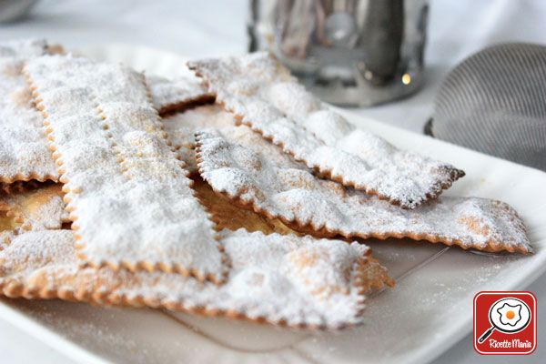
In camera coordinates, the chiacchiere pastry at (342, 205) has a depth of 325 mm.
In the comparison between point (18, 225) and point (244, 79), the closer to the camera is point (18, 225).
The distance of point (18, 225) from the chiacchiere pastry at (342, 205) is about 98 mm.
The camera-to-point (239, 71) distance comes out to 381 mm.
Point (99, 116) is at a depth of 336 mm.
